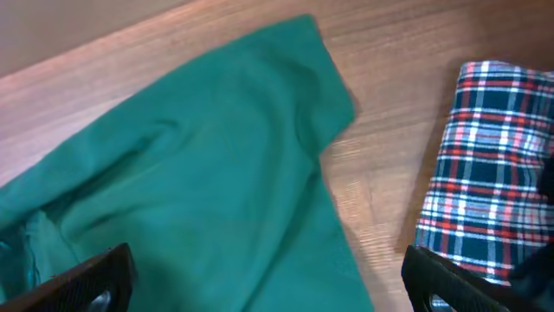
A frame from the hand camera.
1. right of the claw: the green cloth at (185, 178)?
no
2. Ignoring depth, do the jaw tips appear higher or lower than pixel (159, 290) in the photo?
higher
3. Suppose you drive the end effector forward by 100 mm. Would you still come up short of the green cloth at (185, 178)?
yes
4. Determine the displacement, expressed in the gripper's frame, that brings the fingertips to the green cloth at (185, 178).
left by 109 mm / down by 97 mm / forward by 226 mm
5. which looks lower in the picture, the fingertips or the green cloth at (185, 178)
the fingertips
